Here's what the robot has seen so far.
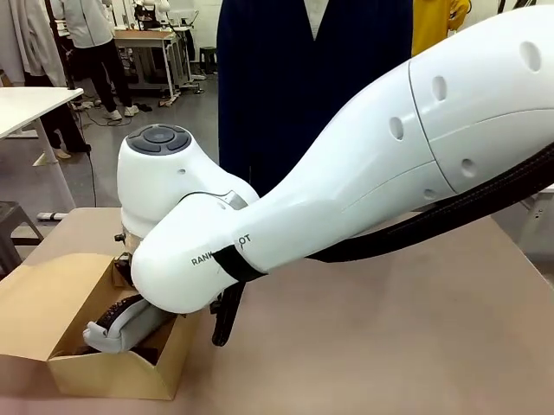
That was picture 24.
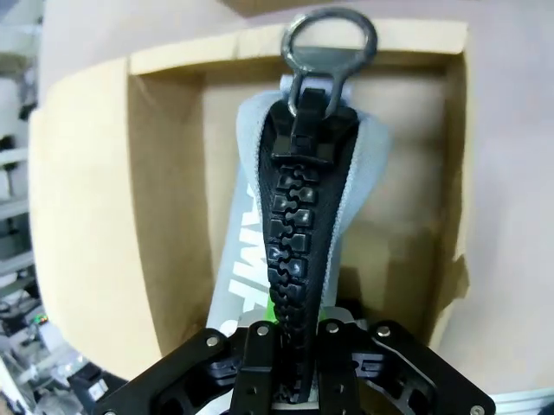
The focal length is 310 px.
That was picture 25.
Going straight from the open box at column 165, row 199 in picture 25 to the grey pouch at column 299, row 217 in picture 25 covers 13.5 cm.
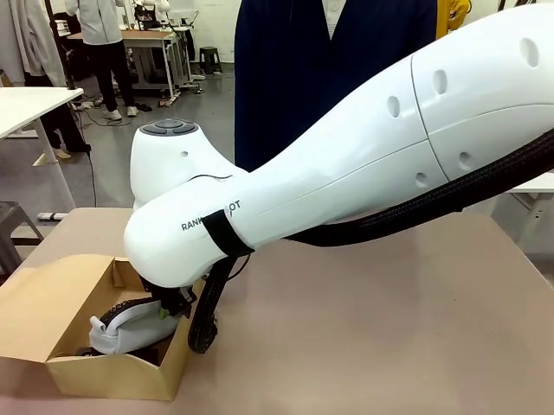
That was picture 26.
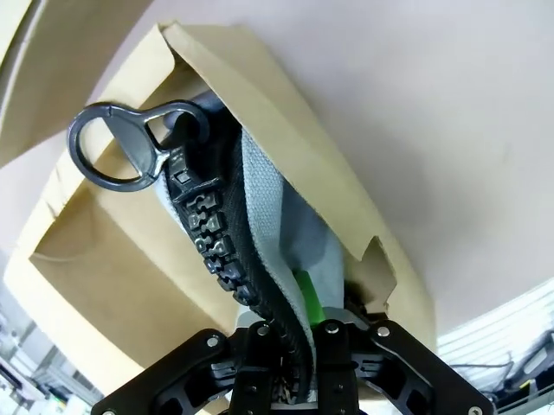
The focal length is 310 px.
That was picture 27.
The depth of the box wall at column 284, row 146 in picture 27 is 10.4 cm.
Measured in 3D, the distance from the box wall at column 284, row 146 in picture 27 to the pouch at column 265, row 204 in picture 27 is 2.0 cm.
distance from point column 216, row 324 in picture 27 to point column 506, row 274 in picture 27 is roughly 25.3 cm
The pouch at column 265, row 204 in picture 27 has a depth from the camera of 10.4 cm.
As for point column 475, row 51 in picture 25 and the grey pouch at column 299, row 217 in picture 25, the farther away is point column 475, row 51 in picture 25.
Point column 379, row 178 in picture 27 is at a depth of 18.1 cm.
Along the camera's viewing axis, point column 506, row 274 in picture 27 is 19.7 cm out.
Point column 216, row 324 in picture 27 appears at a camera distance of 27.4 cm.
